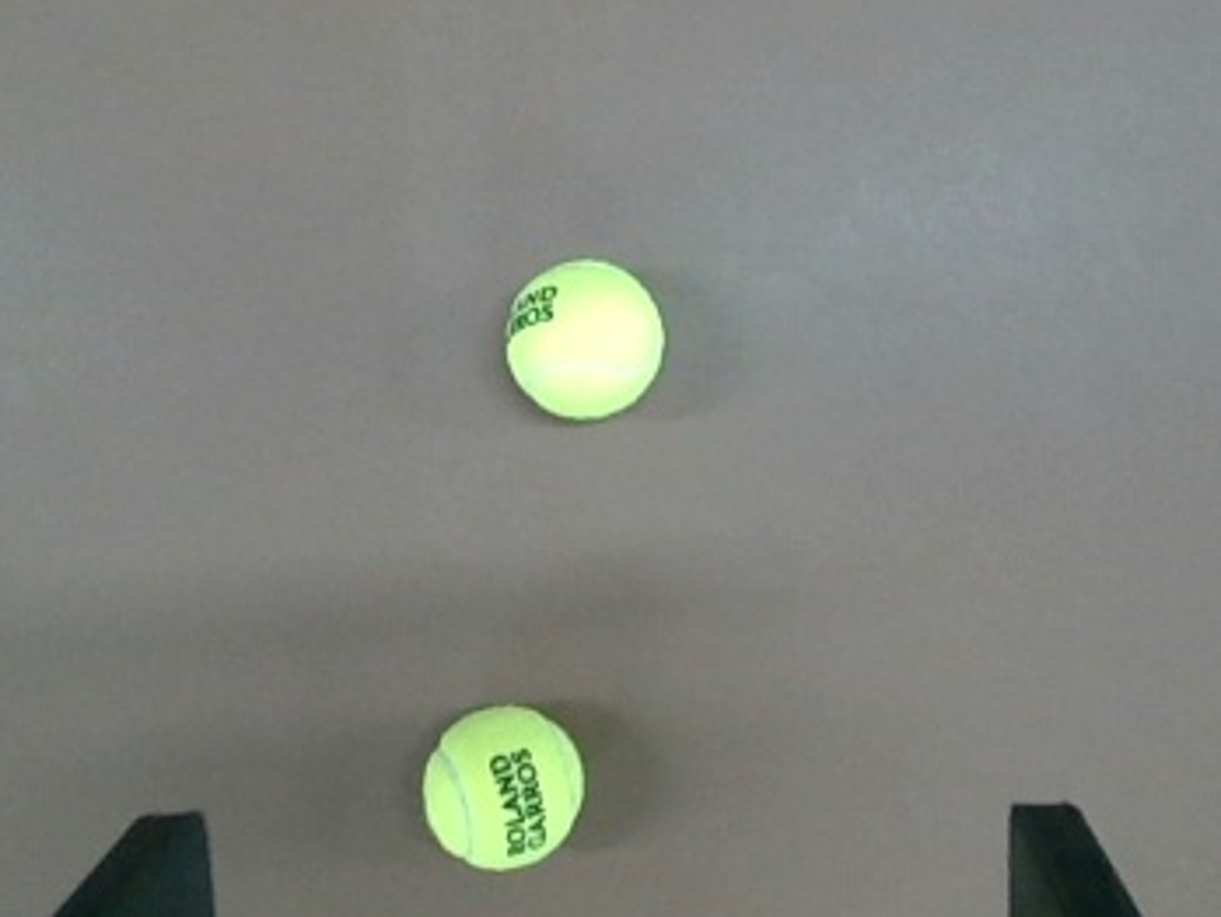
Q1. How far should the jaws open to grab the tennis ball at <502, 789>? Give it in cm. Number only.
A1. 6.6

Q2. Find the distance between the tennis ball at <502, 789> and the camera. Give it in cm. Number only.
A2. 55.5

